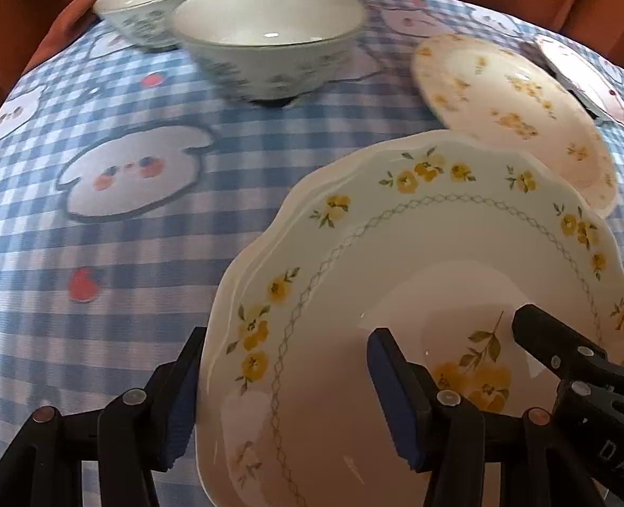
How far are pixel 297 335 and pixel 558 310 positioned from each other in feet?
0.432

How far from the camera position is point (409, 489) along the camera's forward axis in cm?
10.7

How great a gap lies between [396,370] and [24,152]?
0.314 m

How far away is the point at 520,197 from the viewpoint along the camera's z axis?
136 mm

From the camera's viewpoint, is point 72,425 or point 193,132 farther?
point 193,132

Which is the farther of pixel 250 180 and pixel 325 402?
pixel 250 180

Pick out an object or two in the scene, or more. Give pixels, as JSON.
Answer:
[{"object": "small pink-rimmed plate", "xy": [580, 79]}]

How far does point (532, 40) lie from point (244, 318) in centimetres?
57.3

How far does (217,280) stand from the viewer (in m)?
0.161

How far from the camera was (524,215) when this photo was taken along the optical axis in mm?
137

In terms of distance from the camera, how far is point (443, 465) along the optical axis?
5.6 centimetres

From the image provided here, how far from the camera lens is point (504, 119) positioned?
225 mm

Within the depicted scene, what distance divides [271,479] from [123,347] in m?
0.100

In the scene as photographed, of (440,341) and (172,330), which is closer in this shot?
(440,341)

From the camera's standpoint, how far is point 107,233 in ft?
0.548

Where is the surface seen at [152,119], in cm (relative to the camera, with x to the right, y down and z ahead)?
(-11.7, -9.9, 20.7)

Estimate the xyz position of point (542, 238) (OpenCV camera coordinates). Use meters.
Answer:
(0.117, -0.007, 0.136)

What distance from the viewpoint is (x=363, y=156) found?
12.2cm
